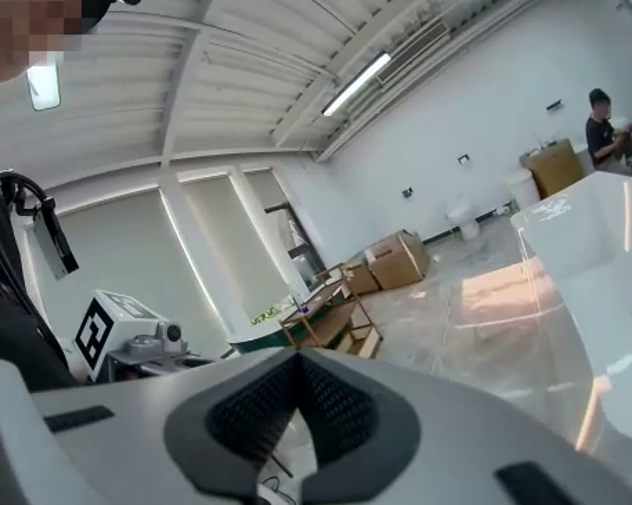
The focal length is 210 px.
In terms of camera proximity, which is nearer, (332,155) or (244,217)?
(244,217)

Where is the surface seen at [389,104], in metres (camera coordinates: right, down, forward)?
(1.276, -2.483, 3.034)

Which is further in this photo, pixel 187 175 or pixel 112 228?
pixel 187 175

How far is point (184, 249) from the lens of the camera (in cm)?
197.2

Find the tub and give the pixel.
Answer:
[629,259]

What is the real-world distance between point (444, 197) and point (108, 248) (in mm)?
4512

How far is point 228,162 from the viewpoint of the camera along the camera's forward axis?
2.54 metres

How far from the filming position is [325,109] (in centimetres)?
246.3

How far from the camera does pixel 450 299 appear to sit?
1.68 meters

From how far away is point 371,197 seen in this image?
3.86 meters

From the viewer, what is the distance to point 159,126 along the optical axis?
156.3 cm

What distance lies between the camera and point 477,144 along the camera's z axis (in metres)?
2.57

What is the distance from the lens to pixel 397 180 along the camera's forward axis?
3490mm

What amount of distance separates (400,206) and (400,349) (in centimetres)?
278.6

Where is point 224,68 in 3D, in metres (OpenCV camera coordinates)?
(-0.795, -1.666, 1.414)

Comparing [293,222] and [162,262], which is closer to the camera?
[162,262]

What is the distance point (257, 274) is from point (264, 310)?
439 mm

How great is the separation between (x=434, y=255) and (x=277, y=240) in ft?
7.33
